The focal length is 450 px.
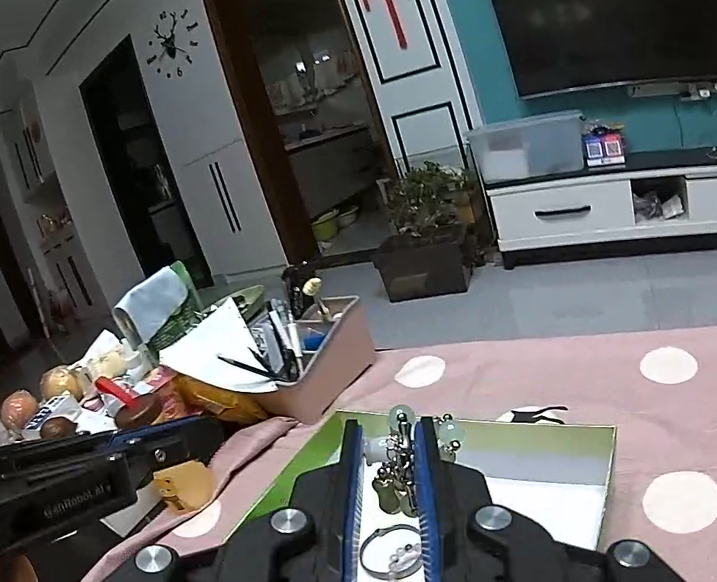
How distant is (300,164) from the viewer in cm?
324.0

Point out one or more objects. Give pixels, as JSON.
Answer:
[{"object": "beaded charm", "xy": [398, 465]}]

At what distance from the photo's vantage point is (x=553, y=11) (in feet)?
5.08

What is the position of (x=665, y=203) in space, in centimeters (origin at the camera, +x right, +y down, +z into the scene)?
(124.2, -38.0, 152.1)

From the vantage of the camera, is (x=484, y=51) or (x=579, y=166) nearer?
(x=579, y=166)

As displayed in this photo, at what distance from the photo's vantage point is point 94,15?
8.261 feet

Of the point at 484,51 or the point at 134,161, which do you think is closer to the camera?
the point at 484,51

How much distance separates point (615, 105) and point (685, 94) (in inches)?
13.48

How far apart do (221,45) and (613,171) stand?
2313 millimetres

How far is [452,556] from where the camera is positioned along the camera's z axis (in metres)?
0.07

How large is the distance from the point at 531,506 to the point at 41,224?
4.70 meters

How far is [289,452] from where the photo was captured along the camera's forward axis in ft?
1.73

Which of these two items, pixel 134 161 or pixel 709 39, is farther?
pixel 134 161

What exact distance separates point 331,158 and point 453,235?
6.669ft

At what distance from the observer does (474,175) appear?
2.01 meters

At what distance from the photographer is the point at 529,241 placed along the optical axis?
1804 millimetres

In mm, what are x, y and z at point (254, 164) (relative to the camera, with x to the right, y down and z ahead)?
(-654, -790, 2706)

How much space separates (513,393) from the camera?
49.5 centimetres
